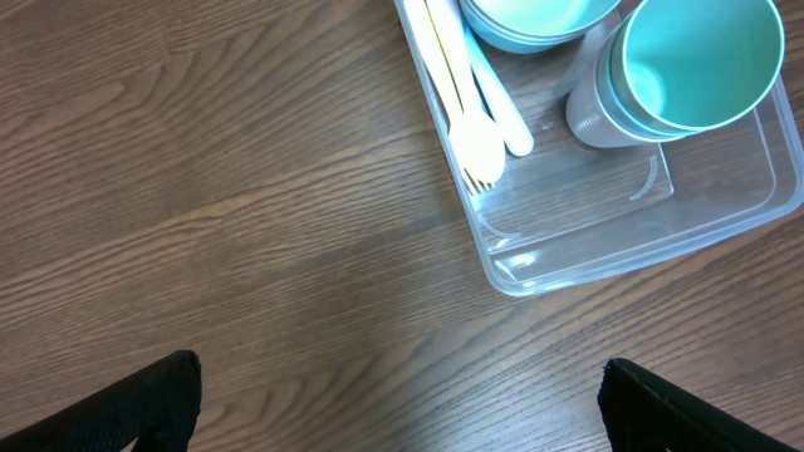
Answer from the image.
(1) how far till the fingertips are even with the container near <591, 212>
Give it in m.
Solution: Roughly 0.225 meters ahead of the tips.
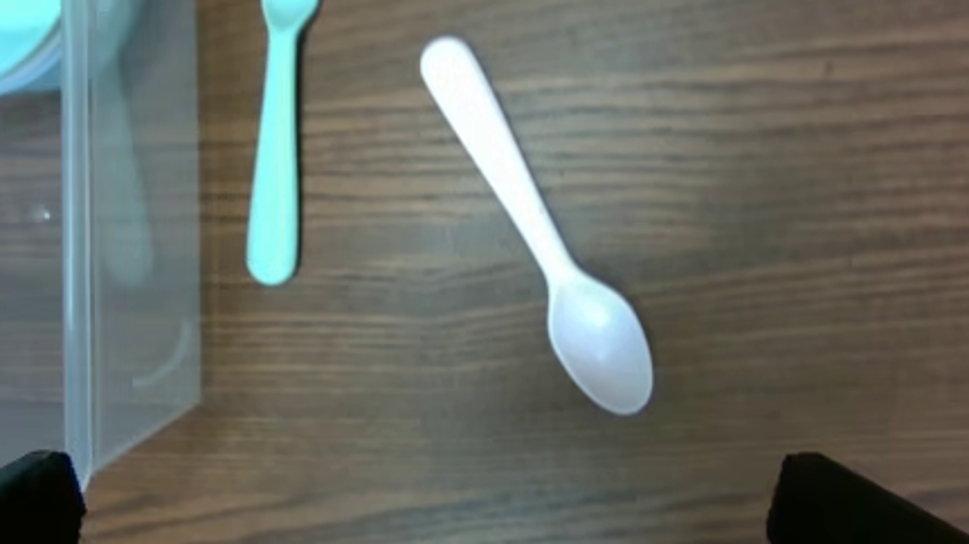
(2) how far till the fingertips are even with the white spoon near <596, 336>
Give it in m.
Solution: Roughly 0.160 meters ahead of the tips.
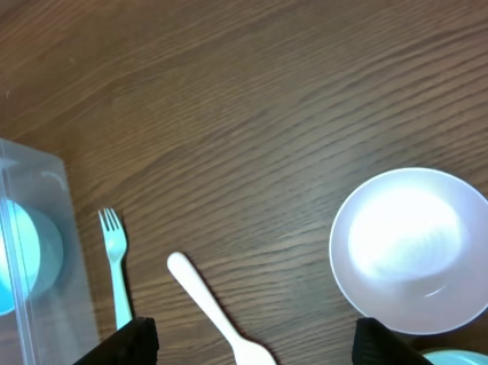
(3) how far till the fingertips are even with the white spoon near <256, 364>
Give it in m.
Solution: Roughly 0.170 meters ahead of the tips.
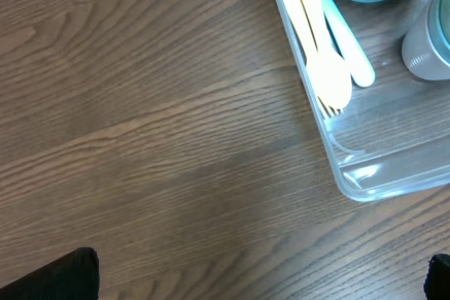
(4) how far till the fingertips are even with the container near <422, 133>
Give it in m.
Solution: Roughly 0.225 meters ahead of the tips.
